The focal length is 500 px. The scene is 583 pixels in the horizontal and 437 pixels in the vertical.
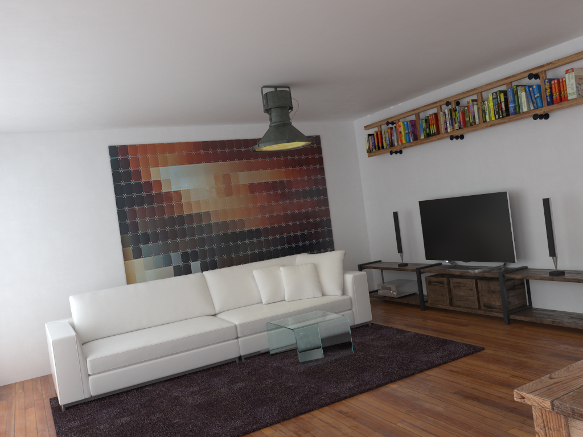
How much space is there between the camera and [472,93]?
5.15 m

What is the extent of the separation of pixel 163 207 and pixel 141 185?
0.35 metres

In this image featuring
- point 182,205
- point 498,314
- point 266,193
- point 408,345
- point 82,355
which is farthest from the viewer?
point 266,193

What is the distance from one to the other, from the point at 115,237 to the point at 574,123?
4683 millimetres

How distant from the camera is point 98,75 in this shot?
366 centimetres

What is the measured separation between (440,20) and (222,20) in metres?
1.50

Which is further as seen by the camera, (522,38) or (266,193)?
(266,193)

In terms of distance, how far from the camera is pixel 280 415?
3330 mm

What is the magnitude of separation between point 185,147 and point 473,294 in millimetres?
3633

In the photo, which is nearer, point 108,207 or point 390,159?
point 108,207

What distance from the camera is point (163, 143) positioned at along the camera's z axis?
5.87 meters

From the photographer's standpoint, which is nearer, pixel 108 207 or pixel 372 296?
pixel 108 207

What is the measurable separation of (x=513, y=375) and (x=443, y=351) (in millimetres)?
725

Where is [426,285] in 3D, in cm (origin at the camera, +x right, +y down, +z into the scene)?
(156, 78, 581)

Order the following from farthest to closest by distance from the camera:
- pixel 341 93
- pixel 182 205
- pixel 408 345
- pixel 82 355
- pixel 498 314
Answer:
pixel 182 205 → pixel 341 93 → pixel 498 314 → pixel 408 345 → pixel 82 355

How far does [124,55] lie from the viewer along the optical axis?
3.31 metres

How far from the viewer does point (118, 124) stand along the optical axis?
5.40 m

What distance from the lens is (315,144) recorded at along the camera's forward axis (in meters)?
6.86

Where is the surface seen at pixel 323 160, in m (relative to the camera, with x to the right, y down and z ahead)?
(0.43, -0.79, 6.90)

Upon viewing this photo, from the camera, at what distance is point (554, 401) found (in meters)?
1.41

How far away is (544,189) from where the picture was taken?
4746 millimetres

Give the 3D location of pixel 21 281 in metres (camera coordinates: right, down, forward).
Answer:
(-2.73, 0.64, 5.12)

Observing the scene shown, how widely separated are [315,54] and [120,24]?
60.7 inches
